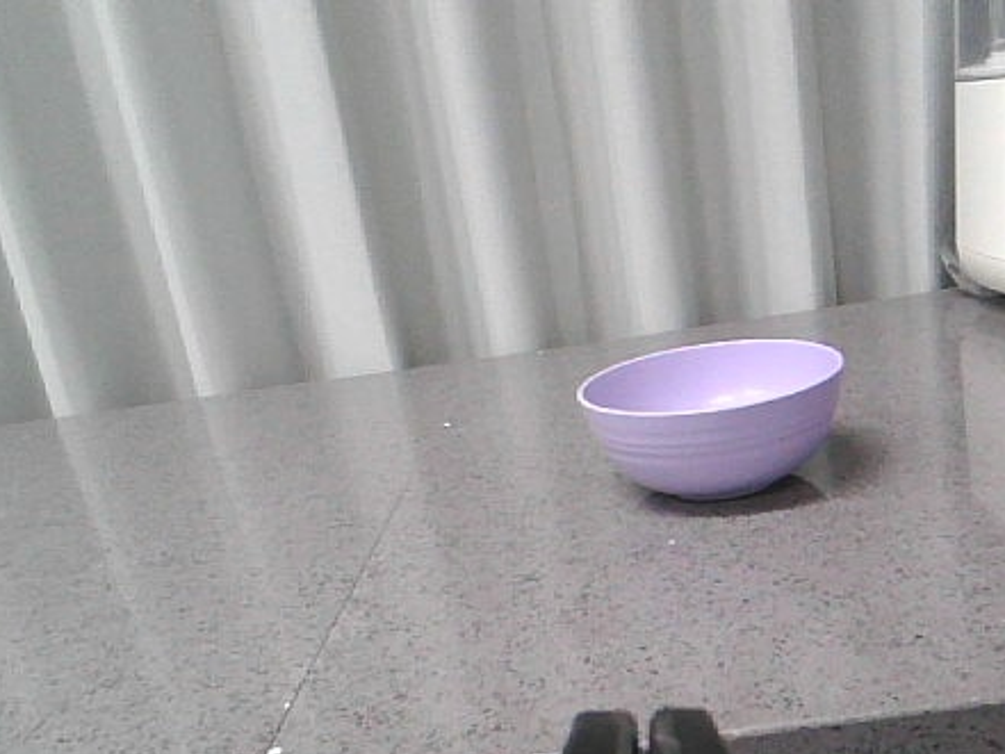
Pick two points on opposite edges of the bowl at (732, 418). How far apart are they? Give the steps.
Real size: about 11.6 cm
Endpoints: (596, 436), (835, 406)
Size in pixels = sqrt((835 - 596)^2 + (436 - 406)^2) = 241 px
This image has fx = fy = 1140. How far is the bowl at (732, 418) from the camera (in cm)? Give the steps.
Distance from the camera = focal length * real size / size in pixels = 1140 * 11.6 / 241 = 54.9 cm
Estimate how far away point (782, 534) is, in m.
0.52
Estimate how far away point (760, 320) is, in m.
0.98
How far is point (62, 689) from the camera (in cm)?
47.6
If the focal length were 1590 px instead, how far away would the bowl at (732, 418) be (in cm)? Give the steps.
Distance from the camera = focal length * real size / size in pixels = 1590 * 11.6 / 241 = 76.5 cm
